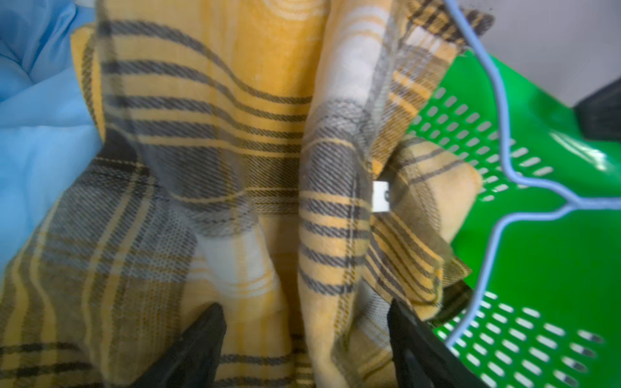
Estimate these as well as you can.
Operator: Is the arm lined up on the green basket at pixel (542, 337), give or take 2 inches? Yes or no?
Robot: No
